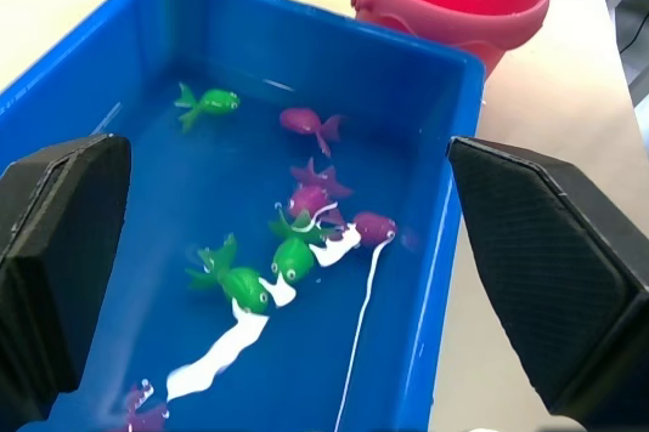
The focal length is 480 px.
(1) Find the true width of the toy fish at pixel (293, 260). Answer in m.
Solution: The toy fish at pixel (293, 260): about 0.018 m.
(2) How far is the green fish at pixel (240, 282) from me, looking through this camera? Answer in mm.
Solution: I'd estimate 208 mm.
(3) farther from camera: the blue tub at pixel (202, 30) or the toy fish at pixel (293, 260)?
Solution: My answer is the blue tub.
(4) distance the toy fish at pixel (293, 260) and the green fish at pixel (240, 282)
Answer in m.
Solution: 0.026 m
